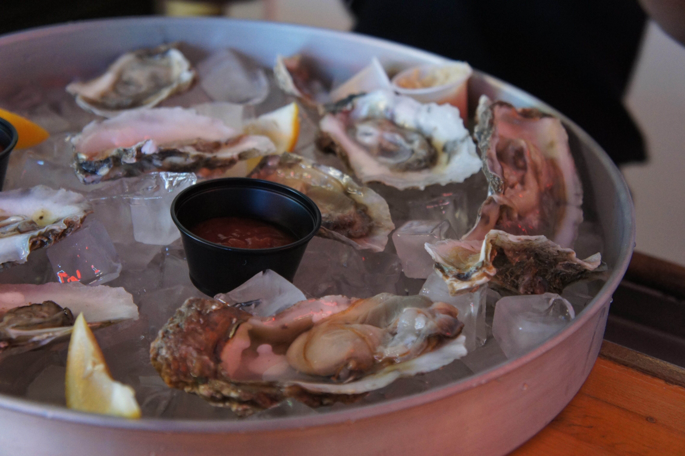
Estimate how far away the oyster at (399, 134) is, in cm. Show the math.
Edge pixels: (319, 126), (481, 161)
Actual size: about 9.3 cm
Apparent size = sqrt((481 - 319)^2 + (161 - 126)^2) = 166 px
Focal length: about 1040 px
Depth = focal length * actual size / apparent size = 1040 * 9.3 / 166 = 58.3 cm
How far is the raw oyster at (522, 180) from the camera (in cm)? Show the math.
Edge pixels: (482, 95), (482, 239)
Actual size: about 7.8 cm
Apparent size = 239 - 95 = 144 px
Depth = focal length * actual size / apparent size = 1040 * 7.8 / 144 = 56.3 cm
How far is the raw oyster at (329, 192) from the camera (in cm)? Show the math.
Edge pixels: (260, 161), (388, 238)
Actual size: about 7.8 cm
Apparent size = sqrt((388 - 260)^2 + (238 - 161)^2) = 149 px
Depth = focal length * actual size / apparent size = 1040 * 7.8 / 149 = 54.4 cm
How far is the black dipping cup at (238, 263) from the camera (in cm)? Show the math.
Edge pixels: (170, 214), (321, 214)
Actual size: about 7.5 cm
Apparent size = 321 - 170 = 151 px
Depth = focal length * actual size / apparent size = 1040 * 7.5 / 151 = 51.7 cm
